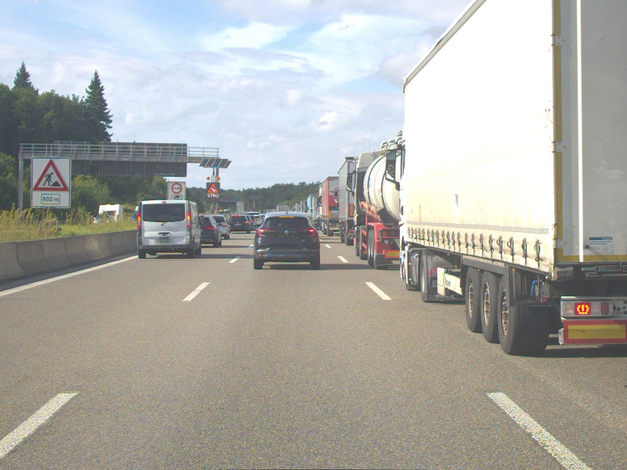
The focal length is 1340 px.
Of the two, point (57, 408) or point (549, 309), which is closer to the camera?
point (57, 408)

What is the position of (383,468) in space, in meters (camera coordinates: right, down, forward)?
(0.42, 1.39, 8.04)

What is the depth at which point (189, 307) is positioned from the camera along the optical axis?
2144 centimetres

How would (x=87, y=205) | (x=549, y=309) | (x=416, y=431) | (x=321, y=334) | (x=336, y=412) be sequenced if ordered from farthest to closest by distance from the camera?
(x=87, y=205) > (x=321, y=334) > (x=549, y=309) > (x=336, y=412) > (x=416, y=431)

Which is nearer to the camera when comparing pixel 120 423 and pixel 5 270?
pixel 120 423

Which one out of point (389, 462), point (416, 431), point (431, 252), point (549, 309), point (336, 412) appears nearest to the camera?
point (389, 462)

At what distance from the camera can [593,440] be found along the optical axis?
29.7 ft

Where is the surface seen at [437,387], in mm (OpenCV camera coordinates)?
(1062, 1296, 11504)

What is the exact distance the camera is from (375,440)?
8972 millimetres

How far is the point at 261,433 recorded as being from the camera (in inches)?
365

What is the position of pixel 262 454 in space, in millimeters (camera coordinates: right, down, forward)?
(-319, 1377, 8466)

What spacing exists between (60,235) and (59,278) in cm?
889

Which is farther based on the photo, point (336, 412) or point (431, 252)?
point (431, 252)

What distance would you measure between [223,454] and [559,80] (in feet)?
15.2

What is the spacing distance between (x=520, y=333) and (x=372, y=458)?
19.8 feet

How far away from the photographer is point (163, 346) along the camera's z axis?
15.2 m

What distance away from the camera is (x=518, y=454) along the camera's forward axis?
8557 mm

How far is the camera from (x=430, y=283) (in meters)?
23.3

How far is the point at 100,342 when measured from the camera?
51.6ft

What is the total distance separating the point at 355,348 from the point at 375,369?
2.05 metres

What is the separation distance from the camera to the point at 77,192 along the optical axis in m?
42.6

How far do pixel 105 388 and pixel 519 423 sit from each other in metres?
3.73

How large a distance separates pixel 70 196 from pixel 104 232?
4.42 m
